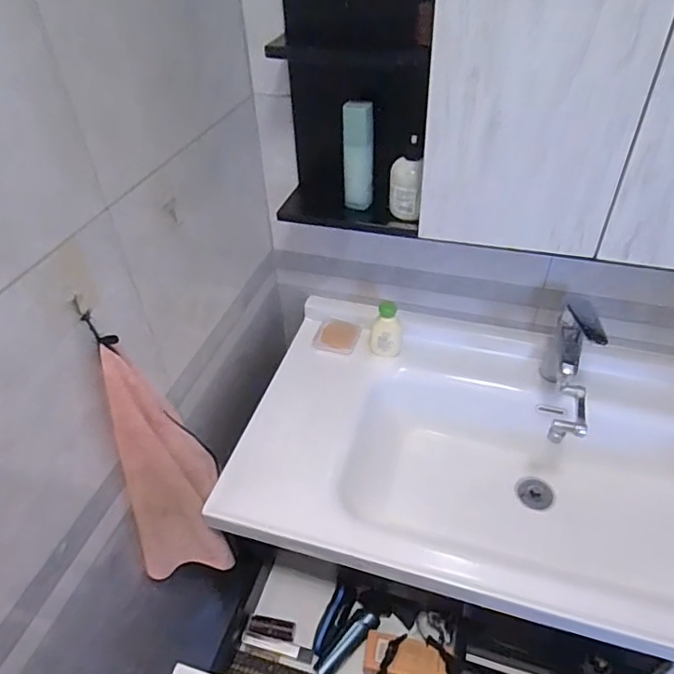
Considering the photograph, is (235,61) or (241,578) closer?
(235,61)

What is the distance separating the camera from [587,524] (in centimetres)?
97.6

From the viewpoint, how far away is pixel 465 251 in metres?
0.982

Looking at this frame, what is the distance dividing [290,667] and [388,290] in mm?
701

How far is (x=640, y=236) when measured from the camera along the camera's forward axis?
704 mm

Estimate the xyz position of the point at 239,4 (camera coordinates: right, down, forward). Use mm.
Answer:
(-145, -497, 793)

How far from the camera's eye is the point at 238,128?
0.860 meters

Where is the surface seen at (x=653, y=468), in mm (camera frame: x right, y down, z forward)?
(559, 232, 936)

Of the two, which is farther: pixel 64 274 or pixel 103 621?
pixel 103 621

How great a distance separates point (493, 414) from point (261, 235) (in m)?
0.579

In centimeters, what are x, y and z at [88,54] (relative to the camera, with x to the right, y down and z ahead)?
(-25.4, -28.9, 54.3)

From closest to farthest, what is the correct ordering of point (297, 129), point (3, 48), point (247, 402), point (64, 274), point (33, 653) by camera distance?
point (3, 48) < point (64, 274) < point (33, 653) < point (297, 129) < point (247, 402)

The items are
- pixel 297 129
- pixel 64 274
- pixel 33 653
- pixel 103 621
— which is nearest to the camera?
pixel 64 274

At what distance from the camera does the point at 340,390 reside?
39.02 inches

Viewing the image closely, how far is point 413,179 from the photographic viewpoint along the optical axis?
807mm

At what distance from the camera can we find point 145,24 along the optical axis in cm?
62.3

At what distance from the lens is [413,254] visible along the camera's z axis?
1.026 meters

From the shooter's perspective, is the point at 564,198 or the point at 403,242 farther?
the point at 403,242

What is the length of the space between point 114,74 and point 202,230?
257 millimetres

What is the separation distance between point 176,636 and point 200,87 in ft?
2.824

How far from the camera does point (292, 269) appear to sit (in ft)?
3.615

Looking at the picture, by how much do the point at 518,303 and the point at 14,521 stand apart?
85.9cm
